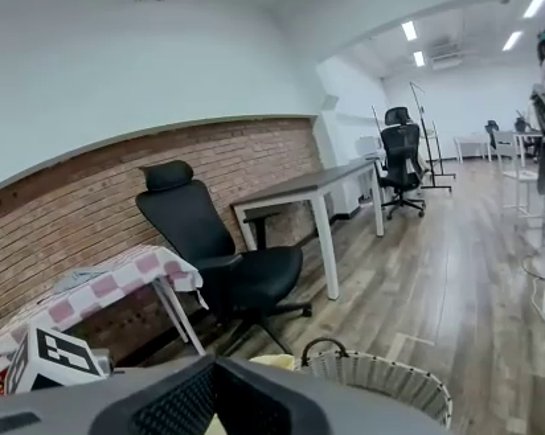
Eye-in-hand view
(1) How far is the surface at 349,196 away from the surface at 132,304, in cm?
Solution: I'd say 275.9 centimeters.
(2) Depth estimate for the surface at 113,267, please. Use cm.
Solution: Somewhere near 57.5 centimeters.
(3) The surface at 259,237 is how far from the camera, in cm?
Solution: The depth is 120.6 centimeters.
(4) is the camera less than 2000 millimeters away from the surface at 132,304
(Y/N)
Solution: Y.
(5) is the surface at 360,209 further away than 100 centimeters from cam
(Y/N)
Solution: Y.
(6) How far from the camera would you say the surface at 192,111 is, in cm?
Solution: 129.3 centimeters.
